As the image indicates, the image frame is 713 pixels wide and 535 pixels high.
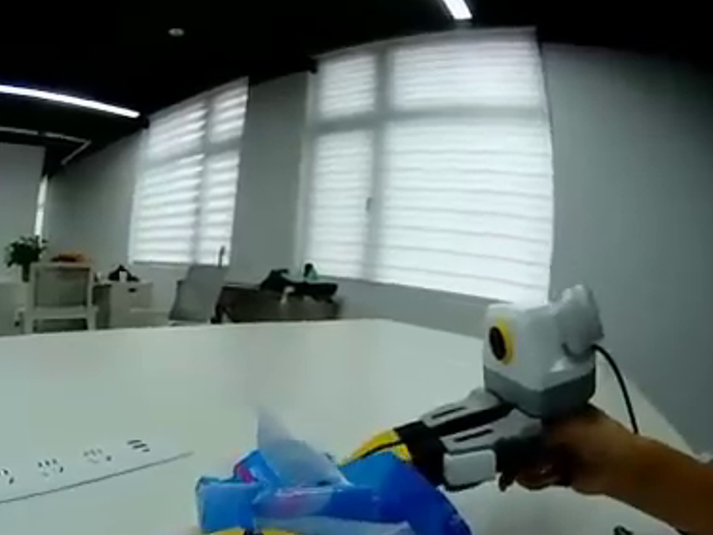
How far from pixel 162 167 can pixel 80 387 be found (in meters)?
4.005

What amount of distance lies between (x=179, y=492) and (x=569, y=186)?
2.283 meters

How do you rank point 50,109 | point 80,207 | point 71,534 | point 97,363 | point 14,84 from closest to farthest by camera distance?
point 71,534 → point 97,363 → point 14,84 → point 50,109 → point 80,207

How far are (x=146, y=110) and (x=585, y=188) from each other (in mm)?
4263

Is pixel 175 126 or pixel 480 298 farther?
pixel 175 126

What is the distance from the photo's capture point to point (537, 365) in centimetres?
23.2

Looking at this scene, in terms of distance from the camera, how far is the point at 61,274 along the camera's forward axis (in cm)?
216.3

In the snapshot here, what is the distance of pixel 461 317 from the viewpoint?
87.91 inches

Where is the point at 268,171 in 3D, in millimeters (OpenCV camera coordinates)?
(-657, -763, 3046)

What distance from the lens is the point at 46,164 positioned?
14.104 ft

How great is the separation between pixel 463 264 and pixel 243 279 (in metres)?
1.685

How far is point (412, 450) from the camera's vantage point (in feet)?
0.797

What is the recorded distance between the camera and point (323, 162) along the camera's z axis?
9.263 ft

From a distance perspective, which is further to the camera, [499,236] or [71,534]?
[499,236]

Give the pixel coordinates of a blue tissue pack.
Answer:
(330, 499)

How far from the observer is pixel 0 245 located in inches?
137.87

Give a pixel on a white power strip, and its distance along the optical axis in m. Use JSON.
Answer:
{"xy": [25, 479], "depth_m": 0.182}

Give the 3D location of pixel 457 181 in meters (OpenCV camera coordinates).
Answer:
(0.621, -0.527, 2.339)

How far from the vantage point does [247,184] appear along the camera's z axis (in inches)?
123.73
